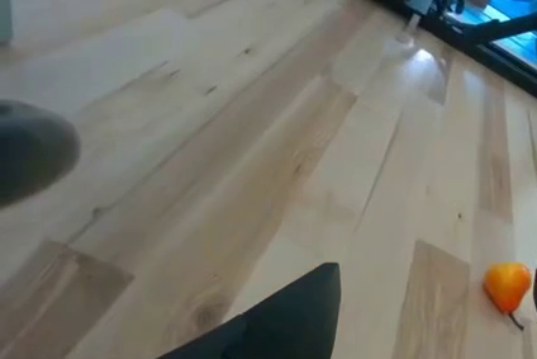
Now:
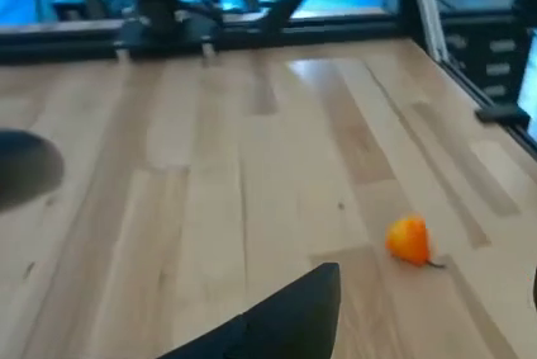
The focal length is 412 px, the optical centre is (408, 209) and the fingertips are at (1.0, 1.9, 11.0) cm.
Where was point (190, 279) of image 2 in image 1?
[318, 185]
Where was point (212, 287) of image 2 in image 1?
[332, 204]
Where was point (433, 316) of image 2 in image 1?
out of view
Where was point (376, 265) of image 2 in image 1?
[467, 285]
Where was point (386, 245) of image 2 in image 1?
[485, 276]
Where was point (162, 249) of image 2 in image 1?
[309, 146]
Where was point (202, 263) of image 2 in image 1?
[332, 178]
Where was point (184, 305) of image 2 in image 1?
[304, 202]
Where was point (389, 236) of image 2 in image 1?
[491, 270]
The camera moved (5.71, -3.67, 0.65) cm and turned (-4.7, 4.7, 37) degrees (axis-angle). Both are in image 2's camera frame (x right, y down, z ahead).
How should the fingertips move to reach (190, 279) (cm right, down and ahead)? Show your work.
Match in image 1: (318, 185)
Lens distortion: small
Corrected for the turn = (318, 185) rotated by (4.7, -4.7, -37) degrees = (277, 224)
Parallax in x = 277 - 190 = 87 px
Pixels from centre = 277 - 408 = -131 px
Depth = (focal length * move right - pixels from centre * move ahead) / parallax = (412 * 5.71 - (-131) * 0.65) / 87 = (2352.52 - (-85.15)) / 87 = 2437.67 / 87 = 28.0 cm
Right of the camera = (x - centre x) * depth / focal length = (190 - 408) * 28.0 / 412 = -14.8 cm
Down from the camera = (y - centre y) * depth / focal length = (279 - 209) * 28.0 / 412 = 4.8 cm
From the fingertips = (right, down, depth) - fingertips = (-14.8, 4.8, 28.0) - (1.0, 1.9, 11.0) = (-15.8, 2.9, 17.0) cm
Between the fingers? no
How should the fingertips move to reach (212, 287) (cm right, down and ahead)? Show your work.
Match in image 1: (332, 204)
Lens distortion: small
Corrected for the turn = (332, 204) rotated by (4.7, -4.7, -37) degrees = (301, 230)
Parallax in x = 301 - 212 = 89 px
Pixels from centre = 301 - 408 = -107 px
Depth = (focal length * move right - pixels from centre * move ahead) / parallax = (412 * 5.71 - (-107) * 0.65) / 89 = (2352.52 - (-69.55)) / 89 = 2422.07 / 89 = 27.2 cm
Right of the camera = (x - centre x) * depth / focal length = (212 - 408) * 27.2 / 412 = -12.9 cm
Down from the camera = (y - centre y) * depth / focal length = (287 - 209) * 27.2 / 412 = 5.1 cm
From the fingertips = (right, down, depth) - fingertips = (-12.9, 5.1, 27.2) - (1.0, 1.9, 11.0) = (-13.9, 3.2, 16.2) cm
Between the fingers? no
